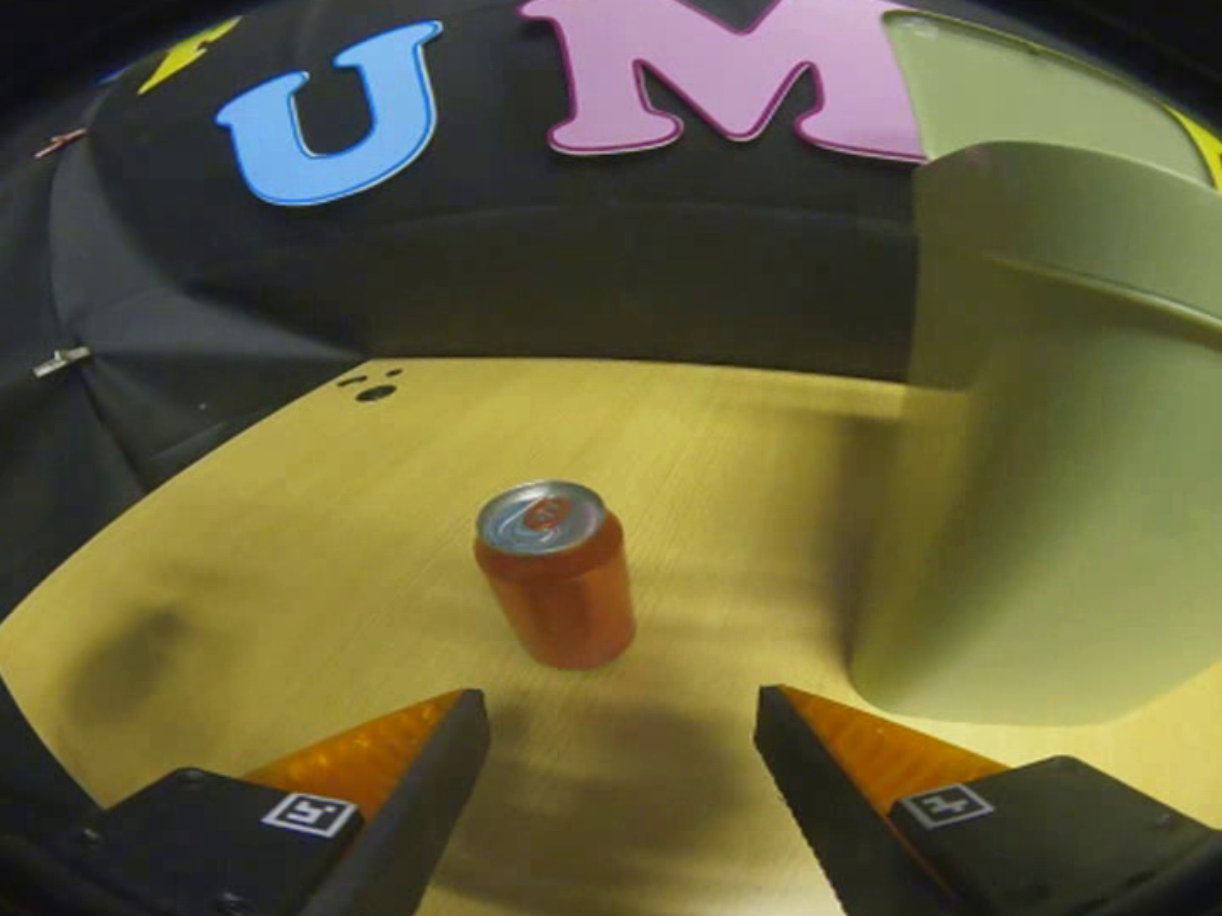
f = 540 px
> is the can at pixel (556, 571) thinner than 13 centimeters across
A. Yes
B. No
A
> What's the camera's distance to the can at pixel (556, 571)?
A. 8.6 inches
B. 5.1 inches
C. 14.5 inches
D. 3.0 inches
A
